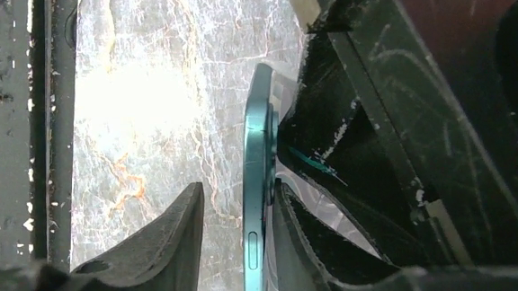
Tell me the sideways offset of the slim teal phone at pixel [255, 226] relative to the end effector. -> right 0.7 centimeters
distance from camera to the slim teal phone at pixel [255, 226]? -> 14.3 centimeters
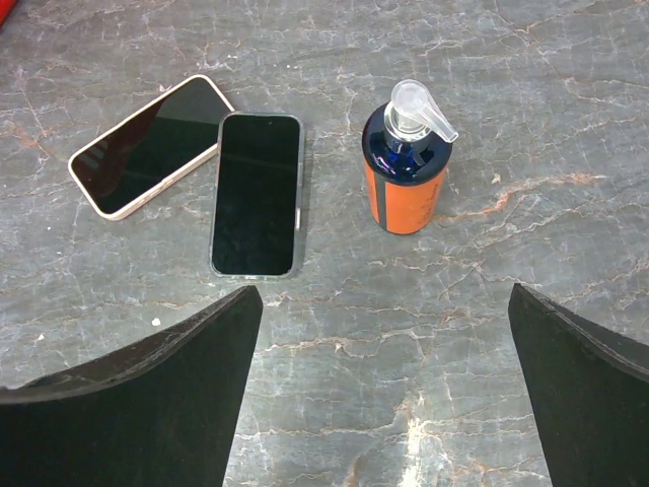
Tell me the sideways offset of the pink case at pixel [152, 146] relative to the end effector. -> left 21.3 centimeters
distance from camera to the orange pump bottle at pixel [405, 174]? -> 26.0 centimeters
